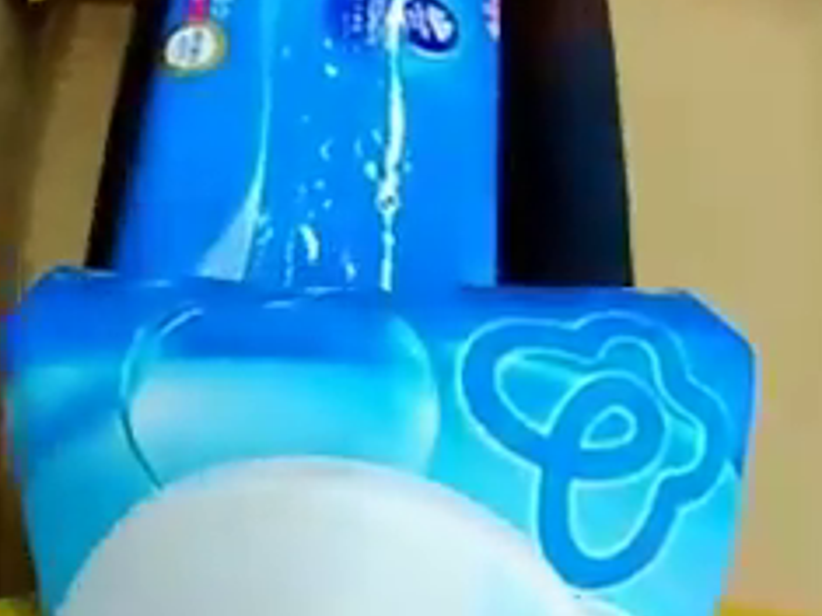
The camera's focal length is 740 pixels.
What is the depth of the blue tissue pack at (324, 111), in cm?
19.5
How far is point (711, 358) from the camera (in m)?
0.082
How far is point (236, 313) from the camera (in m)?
0.079
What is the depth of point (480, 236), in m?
0.186
